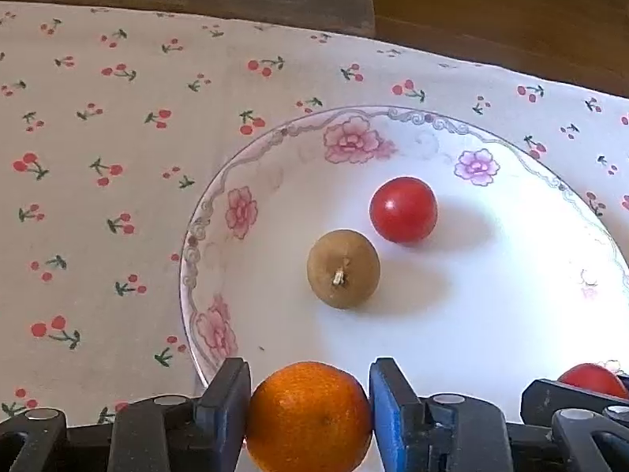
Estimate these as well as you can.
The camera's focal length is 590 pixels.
Question: Teleop here, how wide is the brown kiwi-like fruit so I can set the jaws (cm)? Roughly is fine. Answer in JSON.
Answer: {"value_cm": 3}

Question: Is the tomato at (402, 208) more than 6.3 centimetres in width? Answer in JSON.
Answer: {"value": false}

Question: which of the tomato at (402, 208) and the orange does the camera see from farther away
Answer in JSON.
Answer: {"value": "tomato"}

Question: I'd like the distance from the camera to the brown kiwi-like fruit. Report lengths in cm. Roughly is fine. Answer in JSON.
Answer: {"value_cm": 22}

